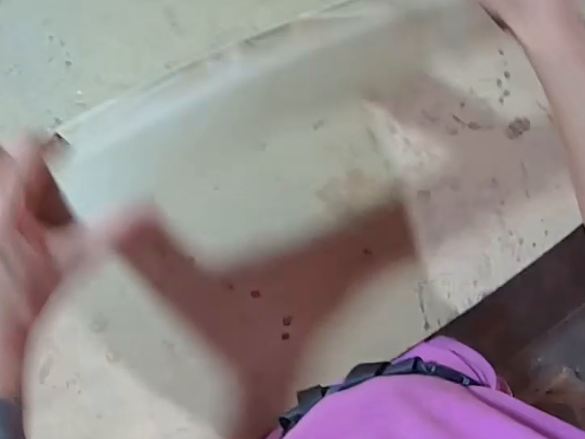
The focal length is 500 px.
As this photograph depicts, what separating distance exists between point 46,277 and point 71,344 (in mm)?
340

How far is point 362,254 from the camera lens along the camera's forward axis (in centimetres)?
57.3

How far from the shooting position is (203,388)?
1.811 feet

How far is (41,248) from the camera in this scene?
0.25 metres

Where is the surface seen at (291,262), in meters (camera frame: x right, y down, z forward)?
(-0.001, 0.049, 0.564)

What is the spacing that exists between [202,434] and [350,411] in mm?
228

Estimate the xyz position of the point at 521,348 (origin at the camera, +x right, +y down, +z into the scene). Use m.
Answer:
(0.771, 0.435, 1.511)

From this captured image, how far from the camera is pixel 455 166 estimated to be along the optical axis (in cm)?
59.0

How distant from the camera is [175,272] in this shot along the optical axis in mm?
549

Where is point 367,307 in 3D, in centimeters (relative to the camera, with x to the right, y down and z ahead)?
(8.8, 10.3, 57.5)

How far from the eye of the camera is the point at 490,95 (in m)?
0.60

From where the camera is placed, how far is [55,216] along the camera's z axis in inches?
10.02

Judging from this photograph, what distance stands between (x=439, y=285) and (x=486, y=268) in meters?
0.07

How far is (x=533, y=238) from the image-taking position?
0.60m

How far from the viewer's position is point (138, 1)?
0.56 metres
